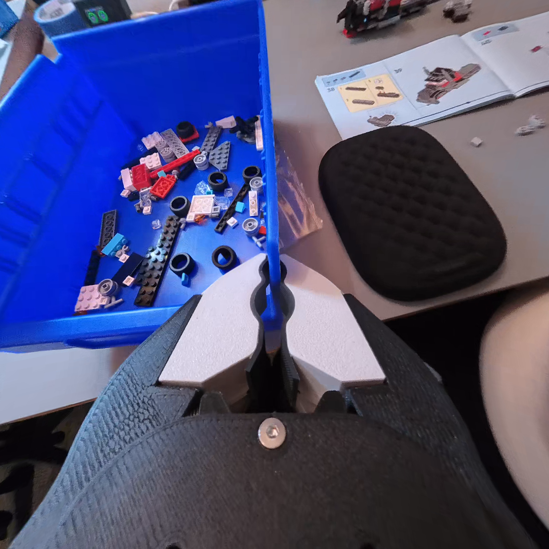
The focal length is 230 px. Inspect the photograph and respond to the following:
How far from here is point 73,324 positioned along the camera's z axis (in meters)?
0.142

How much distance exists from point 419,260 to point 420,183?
0.080m

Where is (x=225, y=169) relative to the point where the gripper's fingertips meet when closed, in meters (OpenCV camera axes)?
(-0.056, -0.111, 0.121)

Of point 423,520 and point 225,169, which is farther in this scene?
point 225,169

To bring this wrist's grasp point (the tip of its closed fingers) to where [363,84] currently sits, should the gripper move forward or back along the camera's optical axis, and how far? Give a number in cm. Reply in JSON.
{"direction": "forward", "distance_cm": 15.4}

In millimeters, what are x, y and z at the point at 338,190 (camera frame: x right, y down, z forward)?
(63, -82, 225)

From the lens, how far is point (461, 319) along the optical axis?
0.768ft

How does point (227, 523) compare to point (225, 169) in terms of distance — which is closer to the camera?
point (227, 523)

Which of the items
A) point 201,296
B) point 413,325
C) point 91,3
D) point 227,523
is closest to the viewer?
point 227,523

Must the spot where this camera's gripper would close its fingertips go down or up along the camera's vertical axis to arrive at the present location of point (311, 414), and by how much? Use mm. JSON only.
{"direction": "down", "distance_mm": 42}

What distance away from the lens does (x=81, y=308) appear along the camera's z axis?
21.0 centimetres

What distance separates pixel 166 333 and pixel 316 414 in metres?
0.054

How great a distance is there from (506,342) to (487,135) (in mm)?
215

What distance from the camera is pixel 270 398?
0.188m

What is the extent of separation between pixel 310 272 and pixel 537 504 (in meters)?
0.269

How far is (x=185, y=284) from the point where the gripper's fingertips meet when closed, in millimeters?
107

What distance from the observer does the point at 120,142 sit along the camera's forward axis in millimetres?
289

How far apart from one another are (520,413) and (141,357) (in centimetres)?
28.2

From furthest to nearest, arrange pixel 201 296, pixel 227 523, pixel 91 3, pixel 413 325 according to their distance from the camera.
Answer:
1. pixel 91 3
2. pixel 413 325
3. pixel 201 296
4. pixel 227 523

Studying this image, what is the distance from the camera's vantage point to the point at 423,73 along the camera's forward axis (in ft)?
0.952

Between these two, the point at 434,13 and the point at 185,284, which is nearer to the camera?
the point at 185,284

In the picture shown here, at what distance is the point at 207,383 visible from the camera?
6.3 cm

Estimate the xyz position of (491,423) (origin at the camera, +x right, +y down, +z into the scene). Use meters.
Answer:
(0.196, 0.134, 0.208)

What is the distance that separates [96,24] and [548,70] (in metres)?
0.672

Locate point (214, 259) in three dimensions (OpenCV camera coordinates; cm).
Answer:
(-5.3, -1.3, 20.2)

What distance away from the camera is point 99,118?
265mm

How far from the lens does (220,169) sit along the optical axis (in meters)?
0.266
